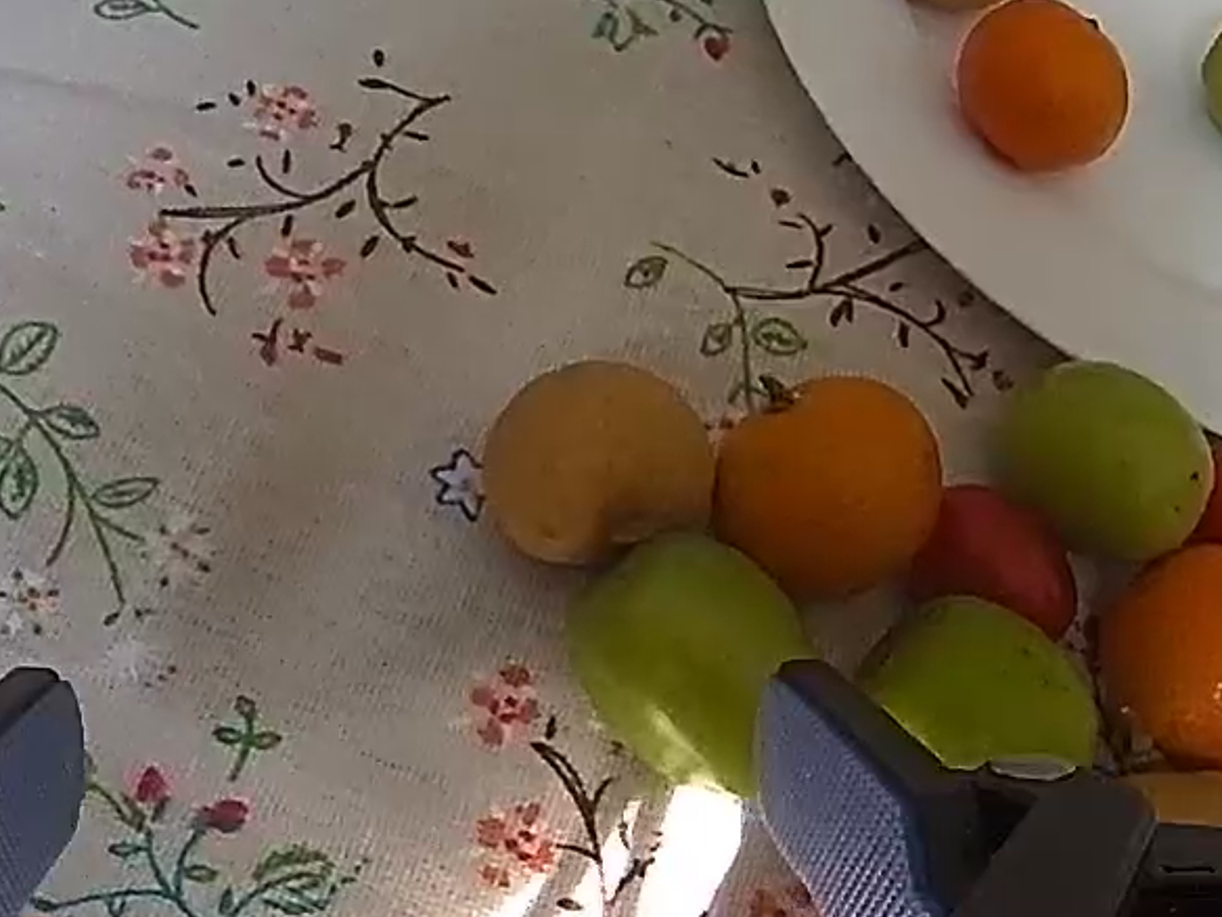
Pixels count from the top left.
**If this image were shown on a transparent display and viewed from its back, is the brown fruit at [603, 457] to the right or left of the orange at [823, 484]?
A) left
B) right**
B)

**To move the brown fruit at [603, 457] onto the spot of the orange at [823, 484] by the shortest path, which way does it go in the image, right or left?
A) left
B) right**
B)

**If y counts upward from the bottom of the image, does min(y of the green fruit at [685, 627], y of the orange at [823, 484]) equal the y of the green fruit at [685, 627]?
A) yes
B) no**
A)

